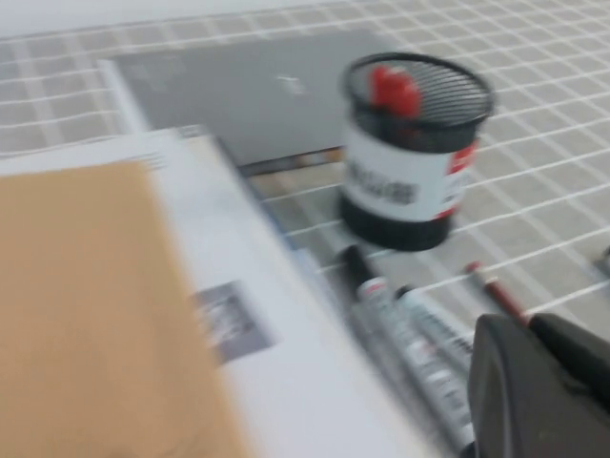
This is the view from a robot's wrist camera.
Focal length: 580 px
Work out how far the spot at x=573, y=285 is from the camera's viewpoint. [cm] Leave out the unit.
36.5
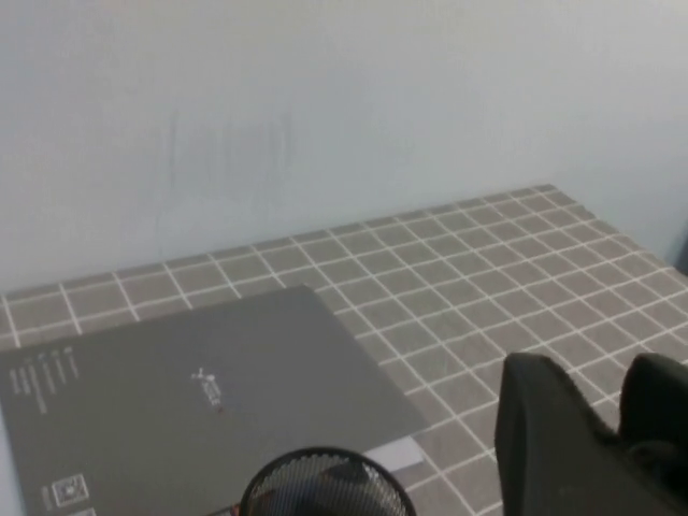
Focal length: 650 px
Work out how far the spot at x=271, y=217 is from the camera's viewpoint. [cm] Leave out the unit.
69.1
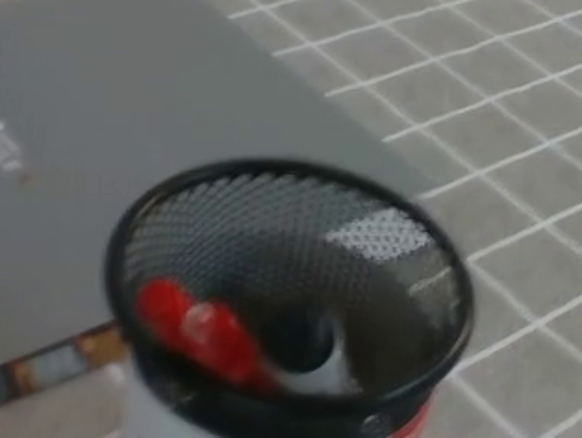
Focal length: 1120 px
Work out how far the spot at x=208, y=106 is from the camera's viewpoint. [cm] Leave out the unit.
48.4
